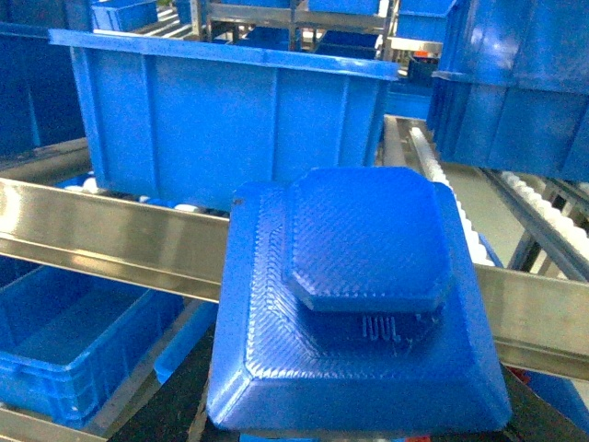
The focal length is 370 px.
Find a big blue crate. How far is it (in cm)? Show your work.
Location: (242, 124)
Endpoints: (83, 112), (376, 143)
Span in the image = sqrt((376 - 83)^2 + (143 - 112)^2) = 295 px
Physical span: about 31.6 cm
Distance = focal length * physical span / span in the image = 370 * 31.6 / 295 = 39.6 cm
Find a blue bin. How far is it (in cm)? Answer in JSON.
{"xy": [40, 108], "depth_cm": 50.8}
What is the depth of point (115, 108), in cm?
39.4
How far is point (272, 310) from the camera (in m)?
0.062
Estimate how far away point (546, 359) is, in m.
0.334
